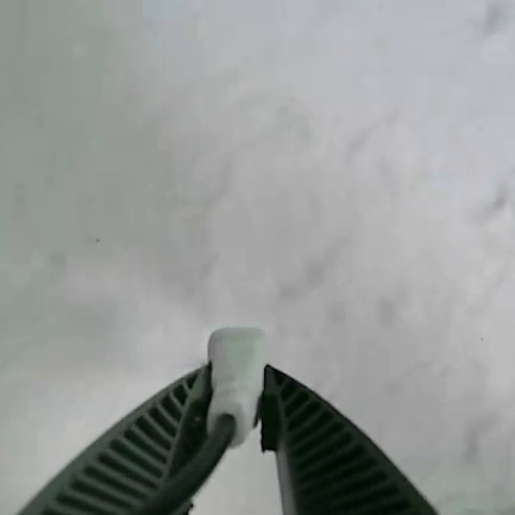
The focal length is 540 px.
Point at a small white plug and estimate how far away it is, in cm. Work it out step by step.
Location: (236, 355)
Opposite edges: (212, 387), (262, 387)
Span in the image = 262 - 212 = 50 px
Physical span: about 1.2 cm
Distance = focal length * physical span / span in the image = 540 * 1.2 / 50 = 13.0 cm
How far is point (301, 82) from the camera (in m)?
0.17
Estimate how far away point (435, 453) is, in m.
0.18
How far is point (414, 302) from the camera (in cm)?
18.1
